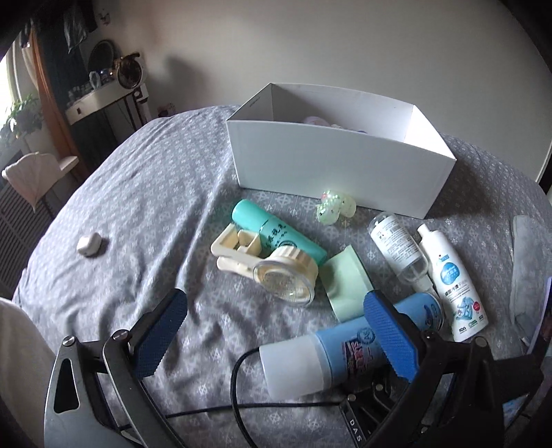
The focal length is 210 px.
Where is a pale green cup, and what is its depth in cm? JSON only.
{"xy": [347, 278], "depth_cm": 17.4}
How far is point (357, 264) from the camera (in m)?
0.17
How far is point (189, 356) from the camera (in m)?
0.17
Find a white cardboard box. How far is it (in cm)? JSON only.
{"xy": [330, 165], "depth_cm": 23.4}
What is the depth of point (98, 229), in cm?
28.5
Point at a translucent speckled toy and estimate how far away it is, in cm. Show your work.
Pixel: (334, 207)
Edge pixels: (332, 224), (340, 193)
Size in the image = √((340 − 332)² + (224 − 193)²) = 32 px
Physical size ≈ 4.0 cm
Depth = focal length × physical size / size in the image = 210 × 4.0 / 32 = 26.2 cm
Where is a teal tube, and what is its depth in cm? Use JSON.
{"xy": [276, 231], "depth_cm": 23.2}
